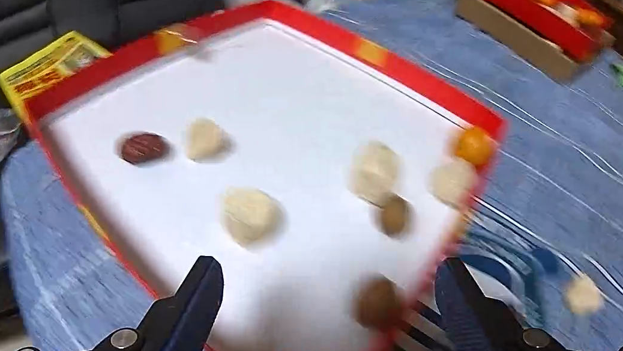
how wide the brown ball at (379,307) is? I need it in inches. 0.9
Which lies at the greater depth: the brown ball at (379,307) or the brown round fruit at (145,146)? brown round fruit
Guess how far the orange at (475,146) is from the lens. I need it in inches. 9.6
